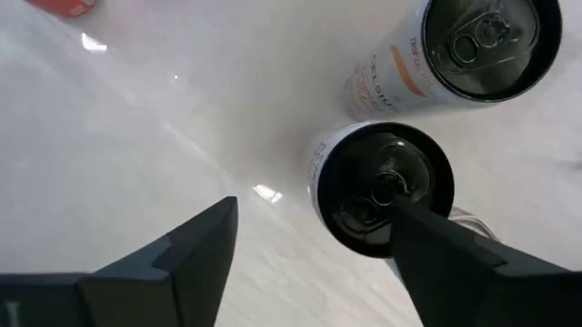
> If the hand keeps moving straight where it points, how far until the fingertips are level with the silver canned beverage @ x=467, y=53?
28 mm
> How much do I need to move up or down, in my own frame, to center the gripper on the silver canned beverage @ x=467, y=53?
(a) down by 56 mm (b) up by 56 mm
b
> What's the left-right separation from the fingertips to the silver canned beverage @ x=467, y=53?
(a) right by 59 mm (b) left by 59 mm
a
